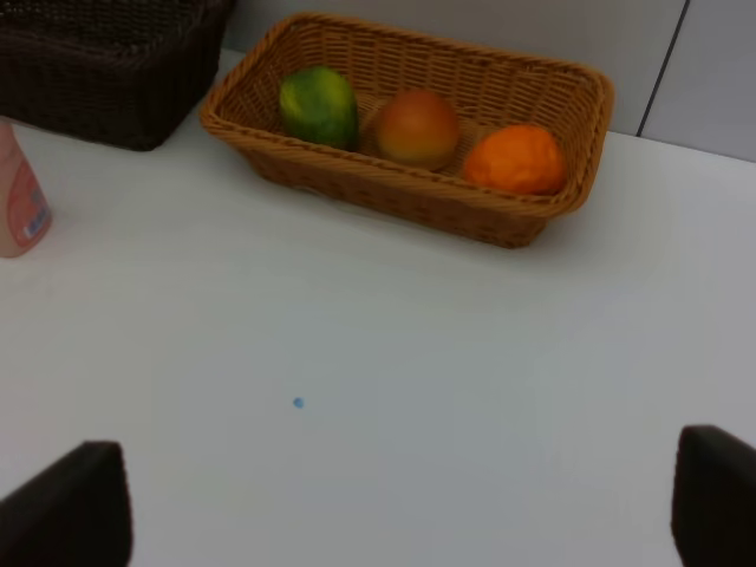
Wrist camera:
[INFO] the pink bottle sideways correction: 23.1 centimeters to the left
